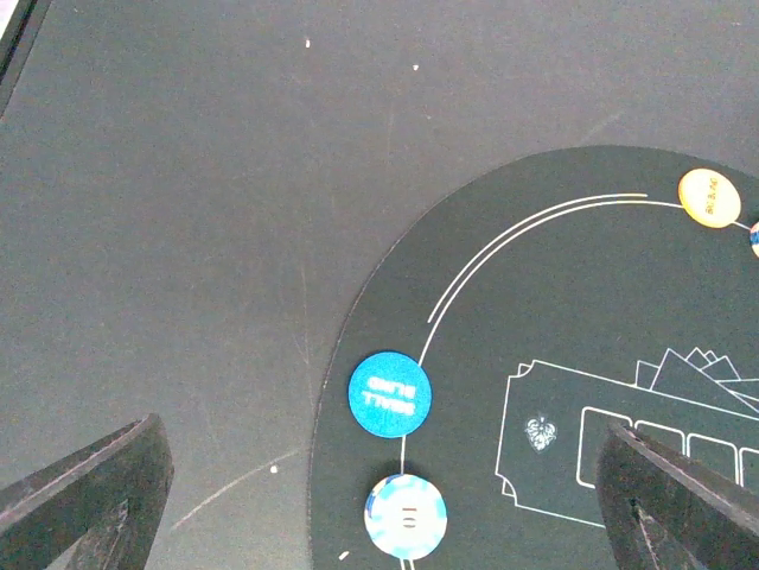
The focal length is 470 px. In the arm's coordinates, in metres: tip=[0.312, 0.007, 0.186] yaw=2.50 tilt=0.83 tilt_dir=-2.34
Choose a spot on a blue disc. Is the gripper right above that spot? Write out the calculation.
Blue disc: at (388, 388)
Going straight down, the gripper lands at: (340, 464)
Offset right in the image ~ 0.027 m
Offset up in the image ~ 0.041 m
Image right, in the arm's axes = (cos(yaw), sin(yaw)) = (cos(2.50), sin(2.50)) = (-0.801, 0.598)
Image up, in the arm's axes = (-sin(yaw), cos(yaw)) = (-0.598, -0.801)
Move = offset right * image right + offset up * image up = 0.027 * (-0.801, 0.598) + 0.041 * (-0.598, -0.801) = (-0.046, -0.017) m
Goal = tip + move = (0.312, 0.007) + (-0.046, -0.017) = (0.266, -0.010) m
Distance to move = sqrt((-0.046)**2 + (-0.017)**2) = 0.049 m
Lined up (within 0.02 m)? 0.049 >= 0.02, so no
